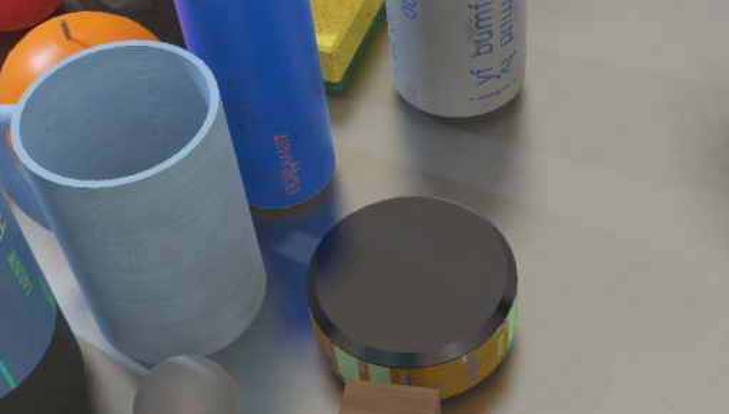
Operator: Check whether the distance from the camera to the ball at 186,409 is below 200 millimetres.
Robot: no
Operator: camera to the can at 414,294 distance pls
Answer in mm. Roughly is fine. Say it as you would aloud.
Robot: four hundred forty-four millimetres
Operator: what is distance of the surface at 37,126 to the camera
Answer in mm. Roughly is fine. Say it as you would aloud.
Robot: four hundred thirty-two millimetres
